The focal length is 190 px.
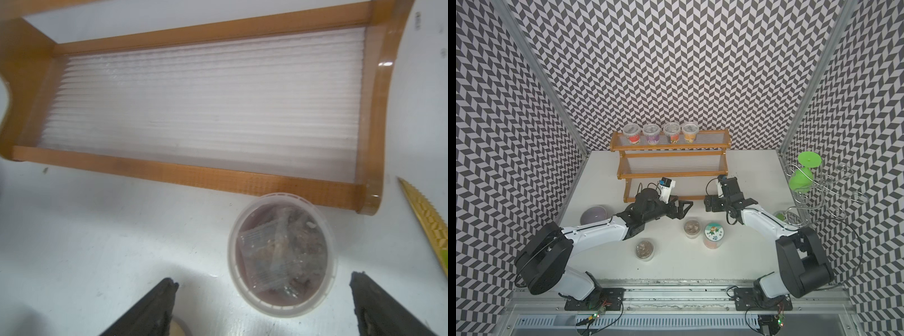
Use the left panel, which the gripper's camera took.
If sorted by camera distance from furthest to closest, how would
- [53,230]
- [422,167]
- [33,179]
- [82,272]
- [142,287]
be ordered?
1. [33,179]
2. [53,230]
3. [82,272]
4. [142,287]
5. [422,167]

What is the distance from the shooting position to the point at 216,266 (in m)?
0.19

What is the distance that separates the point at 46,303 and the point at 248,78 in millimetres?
364

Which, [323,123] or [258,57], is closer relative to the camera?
[323,123]

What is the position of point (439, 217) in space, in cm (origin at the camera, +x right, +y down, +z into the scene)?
(17.9, 3.8, 13.1)

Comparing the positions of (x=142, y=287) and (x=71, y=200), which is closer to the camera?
(x=142, y=287)

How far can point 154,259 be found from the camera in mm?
221

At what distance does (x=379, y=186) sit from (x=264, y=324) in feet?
0.48

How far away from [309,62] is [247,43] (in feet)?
0.28

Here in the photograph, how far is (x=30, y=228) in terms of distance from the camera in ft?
1.01

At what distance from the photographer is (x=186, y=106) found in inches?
10.01

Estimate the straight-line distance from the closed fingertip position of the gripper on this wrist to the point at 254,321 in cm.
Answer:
10.7

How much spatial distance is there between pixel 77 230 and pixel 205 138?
20.7cm

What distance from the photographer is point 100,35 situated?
0.36 m

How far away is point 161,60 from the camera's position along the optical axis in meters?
0.29

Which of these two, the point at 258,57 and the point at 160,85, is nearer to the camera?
the point at 258,57

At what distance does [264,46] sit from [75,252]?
0.34 m

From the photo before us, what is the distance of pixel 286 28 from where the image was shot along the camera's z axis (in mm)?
218

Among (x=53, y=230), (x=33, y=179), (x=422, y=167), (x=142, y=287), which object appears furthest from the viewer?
(x=33, y=179)

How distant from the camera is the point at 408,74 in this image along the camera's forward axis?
166mm

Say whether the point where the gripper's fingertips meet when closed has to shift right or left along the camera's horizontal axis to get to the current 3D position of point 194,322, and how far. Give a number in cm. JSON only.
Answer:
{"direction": "left", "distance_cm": 4.6}

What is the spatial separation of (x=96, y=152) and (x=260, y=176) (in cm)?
24.5

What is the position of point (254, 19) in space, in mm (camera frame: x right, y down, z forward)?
(40, -172, 236)

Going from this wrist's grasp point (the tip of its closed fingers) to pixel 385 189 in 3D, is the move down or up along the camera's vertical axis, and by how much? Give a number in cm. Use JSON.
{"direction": "up", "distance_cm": 3.6}

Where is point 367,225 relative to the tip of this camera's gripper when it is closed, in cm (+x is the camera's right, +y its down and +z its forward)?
(10.9, -0.6, 5.8)

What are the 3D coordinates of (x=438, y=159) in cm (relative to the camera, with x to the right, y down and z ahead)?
(19.0, -0.8, 14.1)

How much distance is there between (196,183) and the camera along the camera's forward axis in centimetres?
20.4
